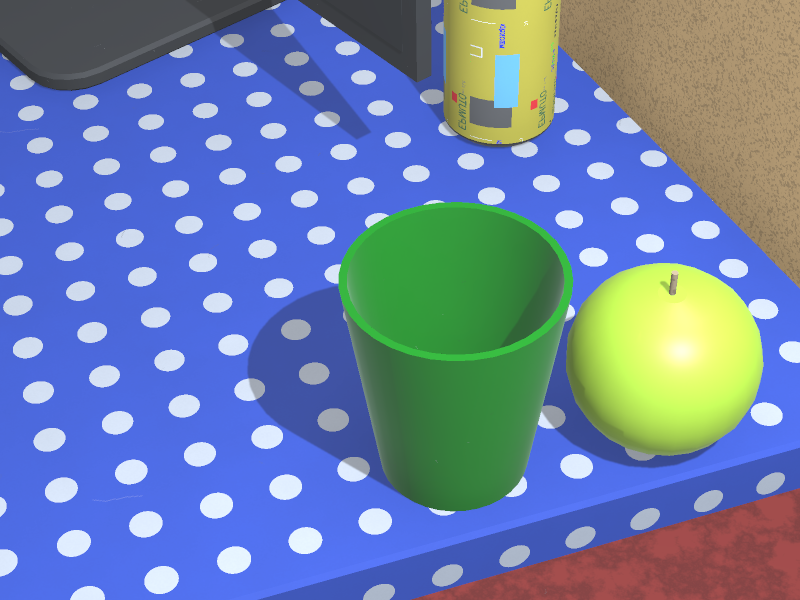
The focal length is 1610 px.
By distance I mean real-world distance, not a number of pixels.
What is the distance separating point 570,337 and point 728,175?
148 millimetres

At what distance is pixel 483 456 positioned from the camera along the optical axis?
574 millimetres

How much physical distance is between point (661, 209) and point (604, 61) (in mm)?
95

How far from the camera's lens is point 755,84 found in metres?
0.667

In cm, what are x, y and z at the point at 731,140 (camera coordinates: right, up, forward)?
(14.4, 6.9, 69.8)

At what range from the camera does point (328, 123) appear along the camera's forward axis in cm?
77.6

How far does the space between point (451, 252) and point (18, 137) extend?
275 millimetres

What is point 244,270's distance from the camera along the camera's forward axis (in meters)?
0.700

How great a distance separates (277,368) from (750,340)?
0.192 m

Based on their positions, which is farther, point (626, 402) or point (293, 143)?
point (293, 143)

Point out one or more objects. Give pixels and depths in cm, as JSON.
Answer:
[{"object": "cup", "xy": [455, 307], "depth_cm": 61.1}]

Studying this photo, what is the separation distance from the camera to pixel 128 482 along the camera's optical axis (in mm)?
614

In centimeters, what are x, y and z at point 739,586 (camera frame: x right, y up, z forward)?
(36.2, -30.5, 171.2)

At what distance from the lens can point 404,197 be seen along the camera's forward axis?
734mm

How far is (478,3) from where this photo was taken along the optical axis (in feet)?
2.309

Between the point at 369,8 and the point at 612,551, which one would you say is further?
the point at 612,551

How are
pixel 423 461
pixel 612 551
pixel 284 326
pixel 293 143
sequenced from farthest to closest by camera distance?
pixel 612 551
pixel 293 143
pixel 284 326
pixel 423 461

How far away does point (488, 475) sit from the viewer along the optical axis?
0.586 meters
